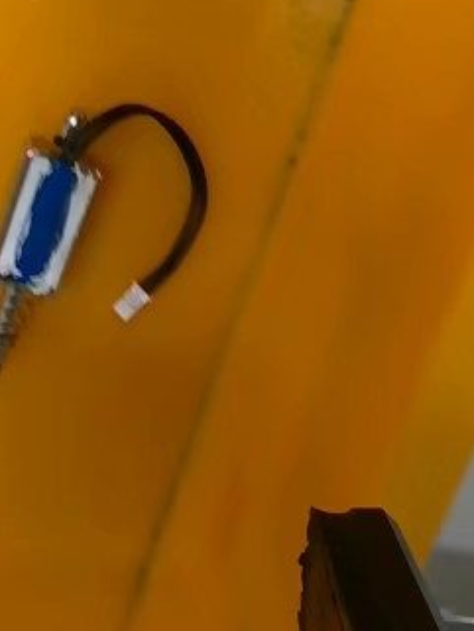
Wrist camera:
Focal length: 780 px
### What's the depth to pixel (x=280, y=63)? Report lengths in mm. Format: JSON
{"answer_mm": 170}

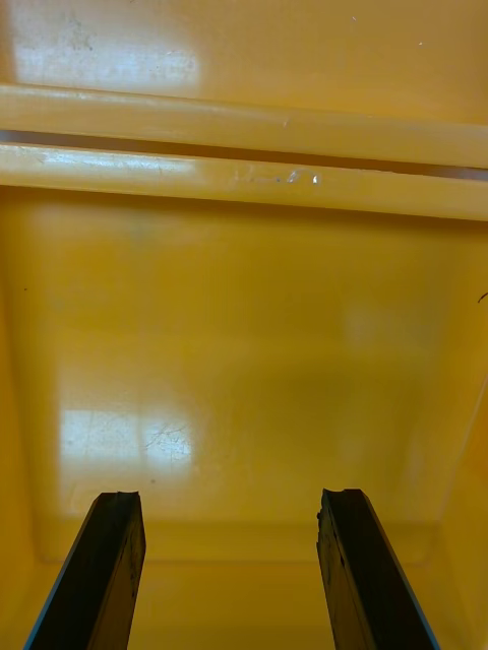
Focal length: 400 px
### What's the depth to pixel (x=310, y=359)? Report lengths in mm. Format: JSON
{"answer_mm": 247}

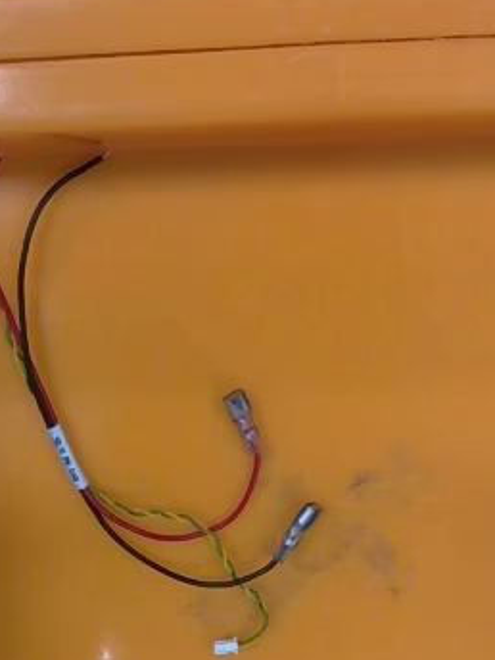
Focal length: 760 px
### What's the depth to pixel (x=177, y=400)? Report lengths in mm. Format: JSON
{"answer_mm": 249}

